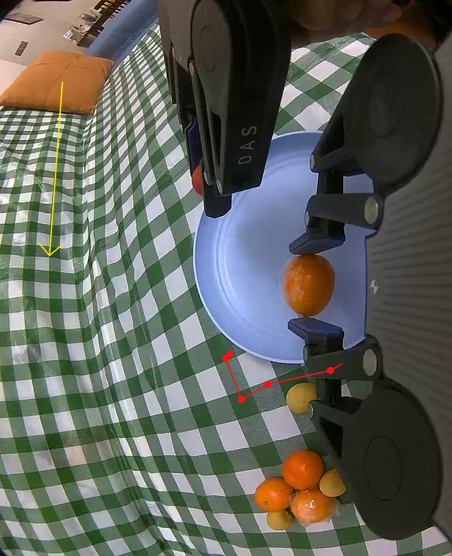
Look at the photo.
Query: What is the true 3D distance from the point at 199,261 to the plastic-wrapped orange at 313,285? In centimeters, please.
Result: about 14.9 centimeters
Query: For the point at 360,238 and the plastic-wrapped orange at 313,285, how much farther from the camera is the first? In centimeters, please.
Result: about 5.6 centimeters
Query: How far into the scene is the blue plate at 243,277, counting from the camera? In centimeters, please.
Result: about 24.3 centimeters
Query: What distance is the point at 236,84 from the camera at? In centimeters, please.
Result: about 6.0 centimeters
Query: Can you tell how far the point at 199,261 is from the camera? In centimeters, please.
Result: about 25.4 centimeters
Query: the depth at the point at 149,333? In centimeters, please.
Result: about 32.2 centimeters
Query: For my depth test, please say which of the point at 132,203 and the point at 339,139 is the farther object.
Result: the point at 132,203
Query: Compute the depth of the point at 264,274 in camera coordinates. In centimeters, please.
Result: about 23.2 centimeters
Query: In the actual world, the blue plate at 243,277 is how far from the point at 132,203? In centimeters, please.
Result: about 25.5 centimeters
